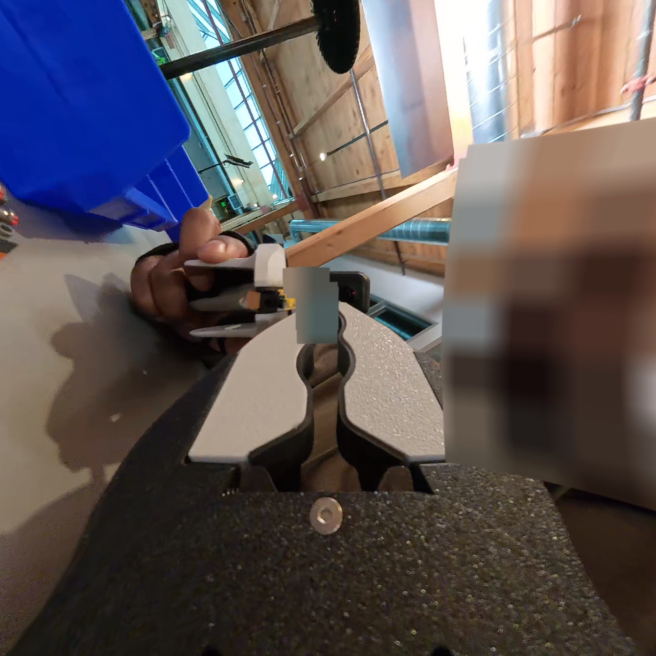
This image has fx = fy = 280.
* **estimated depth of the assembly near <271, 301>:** 13cm
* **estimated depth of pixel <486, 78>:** 155cm
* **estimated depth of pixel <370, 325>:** 11cm
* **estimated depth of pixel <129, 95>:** 15cm
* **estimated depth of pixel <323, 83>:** 414cm
